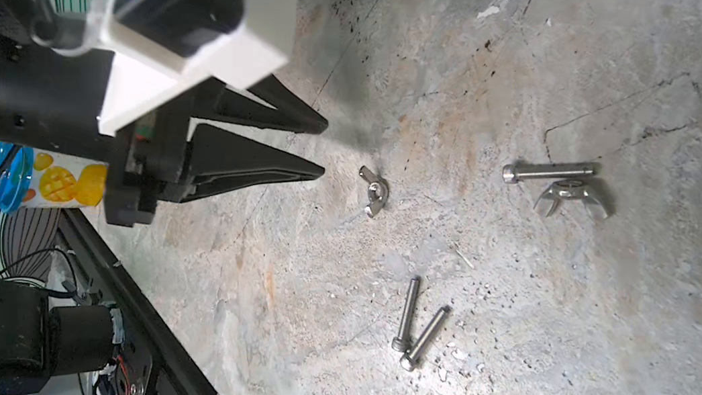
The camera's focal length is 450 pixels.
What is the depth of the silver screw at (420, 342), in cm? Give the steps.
Real span ≈ 3.6 cm
Edge pixels: (405, 367), (444, 305)
Apparent span = √((444 - 405)² + (367 - 305)²) = 73 px
Depth = focal length · real span / apparent span = 450 · 3.6 / 73 = 22.2 cm
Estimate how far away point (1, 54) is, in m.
0.180
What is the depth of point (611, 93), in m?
0.185
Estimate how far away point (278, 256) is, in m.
0.322
